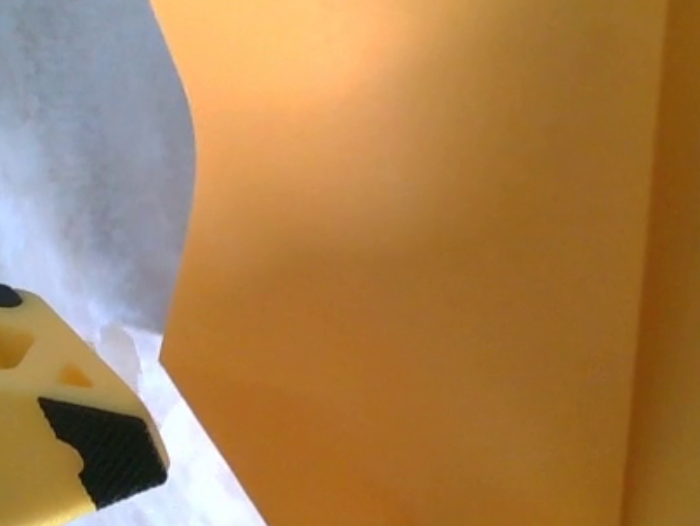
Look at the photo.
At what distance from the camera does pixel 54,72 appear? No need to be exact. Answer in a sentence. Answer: Measured from the camera, pixel 54,72 is 17 cm away.
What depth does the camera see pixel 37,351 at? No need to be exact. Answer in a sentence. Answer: The camera depth at pixel 37,351 is 11 cm.
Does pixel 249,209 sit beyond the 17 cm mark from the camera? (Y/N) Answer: N
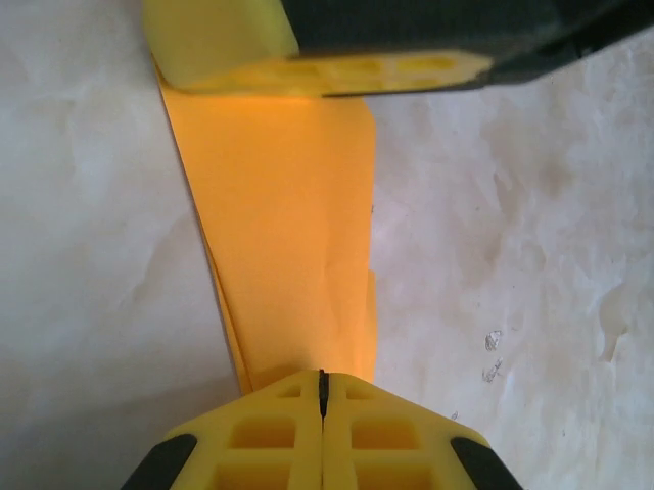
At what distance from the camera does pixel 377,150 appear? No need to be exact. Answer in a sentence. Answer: Measured from the camera, pixel 377,150 is 12 cm away.
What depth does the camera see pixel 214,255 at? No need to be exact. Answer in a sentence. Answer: The camera depth at pixel 214,255 is 9 cm.
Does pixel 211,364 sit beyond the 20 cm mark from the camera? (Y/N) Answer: N
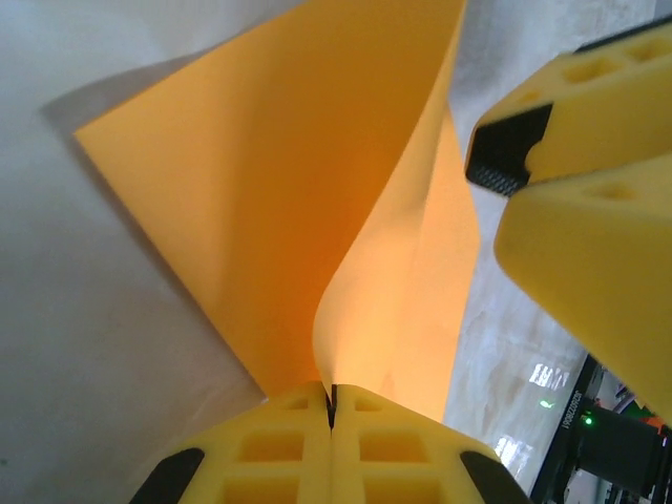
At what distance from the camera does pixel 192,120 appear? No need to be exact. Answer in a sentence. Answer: Measured from the camera, pixel 192,120 is 7 cm away.
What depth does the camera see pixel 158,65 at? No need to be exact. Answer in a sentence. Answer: The camera depth at pixel 158,65 is 7 cm.
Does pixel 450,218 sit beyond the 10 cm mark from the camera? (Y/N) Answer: Y
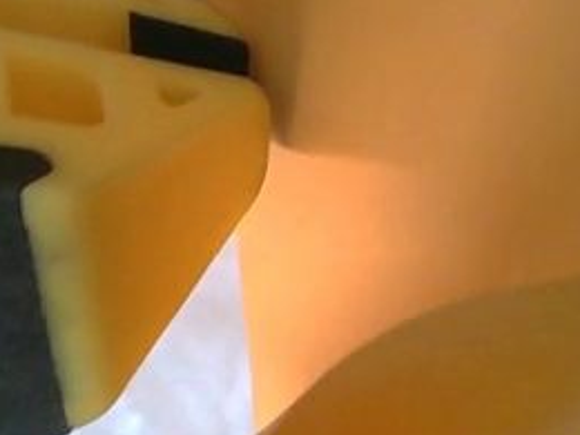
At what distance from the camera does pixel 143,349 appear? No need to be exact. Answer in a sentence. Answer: Measured from the camera, pixel 143,349 is 9 cm away.
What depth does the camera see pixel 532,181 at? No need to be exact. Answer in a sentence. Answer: The camera depth at pixel 532,181 is 9 cm.
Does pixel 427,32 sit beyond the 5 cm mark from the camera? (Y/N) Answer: Y
